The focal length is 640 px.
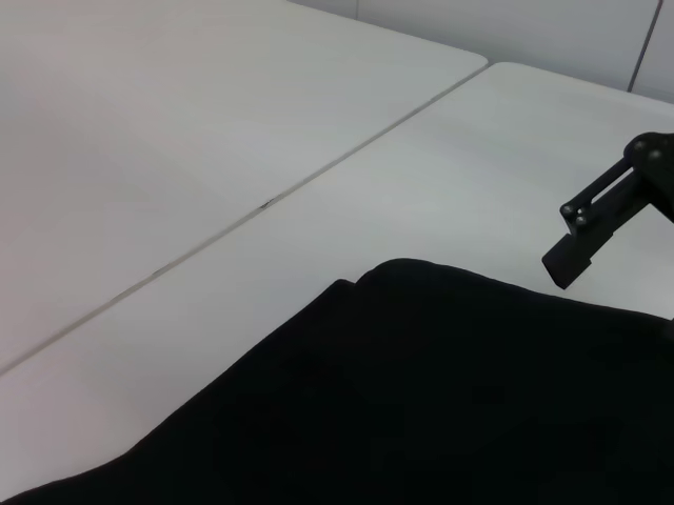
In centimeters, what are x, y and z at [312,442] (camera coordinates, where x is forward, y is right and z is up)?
(31.5, -0.9, -9.1)

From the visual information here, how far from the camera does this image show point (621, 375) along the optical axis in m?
0.354

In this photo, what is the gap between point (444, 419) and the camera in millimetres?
328

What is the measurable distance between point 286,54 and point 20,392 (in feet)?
1.837

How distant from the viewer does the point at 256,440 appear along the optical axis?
0.314 metres

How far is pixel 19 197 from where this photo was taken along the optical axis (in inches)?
18.79

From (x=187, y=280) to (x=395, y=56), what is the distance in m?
0.506

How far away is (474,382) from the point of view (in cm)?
35.1

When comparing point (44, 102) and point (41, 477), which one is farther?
point (44, 102)

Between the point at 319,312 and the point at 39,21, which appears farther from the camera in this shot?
the point at 39,21

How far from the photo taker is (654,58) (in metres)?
0.763

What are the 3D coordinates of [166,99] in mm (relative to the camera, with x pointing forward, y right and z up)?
(641, -162, 156)

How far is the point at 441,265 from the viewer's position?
0.429 meters

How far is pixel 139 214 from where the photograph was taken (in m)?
0.472

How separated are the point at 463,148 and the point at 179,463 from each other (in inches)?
16.35

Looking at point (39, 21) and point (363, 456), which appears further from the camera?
point (39, 21)

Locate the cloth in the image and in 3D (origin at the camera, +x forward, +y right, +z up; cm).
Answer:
[421, 400], at (34.0, 4.8, -7.6)

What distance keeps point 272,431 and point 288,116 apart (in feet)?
1.278
